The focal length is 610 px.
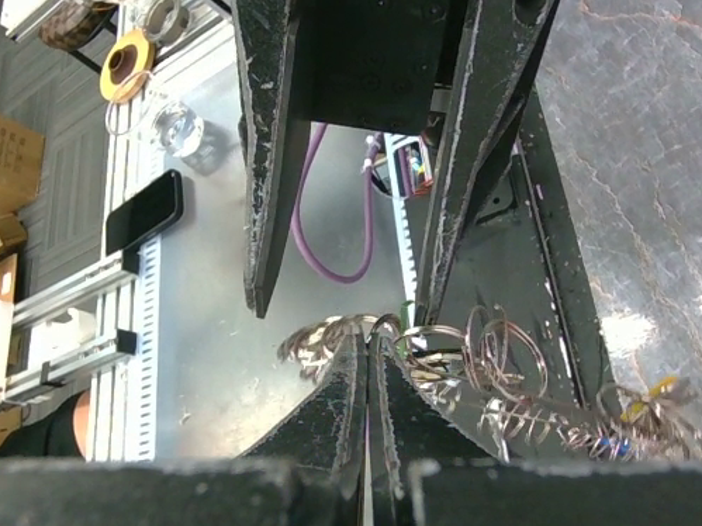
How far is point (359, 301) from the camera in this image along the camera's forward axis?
1.895ft

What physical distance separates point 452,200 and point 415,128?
5.7 centimetres

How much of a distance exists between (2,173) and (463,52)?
299.7 centimetres

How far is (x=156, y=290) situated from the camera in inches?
30.00

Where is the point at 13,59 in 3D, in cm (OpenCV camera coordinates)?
(-186.0, -112.1, 342.6)

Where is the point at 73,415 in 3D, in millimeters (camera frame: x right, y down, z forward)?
(-391, 216, 865)

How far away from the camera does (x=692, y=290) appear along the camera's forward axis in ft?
1.36

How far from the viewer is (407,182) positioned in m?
0.59

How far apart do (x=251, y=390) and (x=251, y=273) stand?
49.9 centimetres

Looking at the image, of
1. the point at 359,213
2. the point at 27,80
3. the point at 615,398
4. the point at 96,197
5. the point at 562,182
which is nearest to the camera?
the point at 615,398

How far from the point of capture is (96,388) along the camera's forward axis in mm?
775

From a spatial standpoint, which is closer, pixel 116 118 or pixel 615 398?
pixel 615 398

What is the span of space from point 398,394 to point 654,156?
0.44m

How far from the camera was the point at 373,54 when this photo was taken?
0.18m

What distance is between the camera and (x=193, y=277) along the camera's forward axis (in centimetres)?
72.9

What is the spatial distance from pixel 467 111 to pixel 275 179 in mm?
48

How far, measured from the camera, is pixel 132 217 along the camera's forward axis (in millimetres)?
819

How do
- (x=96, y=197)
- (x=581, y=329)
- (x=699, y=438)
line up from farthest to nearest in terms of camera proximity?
(x=96, y=197)
(x=581, y=329)
(x=699, y=438)

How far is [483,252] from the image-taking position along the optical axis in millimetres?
517

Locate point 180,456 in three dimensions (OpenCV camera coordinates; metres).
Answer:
(-0.182, 0.208, 0.653)

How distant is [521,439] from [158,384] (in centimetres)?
43.8

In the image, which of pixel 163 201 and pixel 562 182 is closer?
pixel 562 182

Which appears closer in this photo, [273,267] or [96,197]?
[273,267]
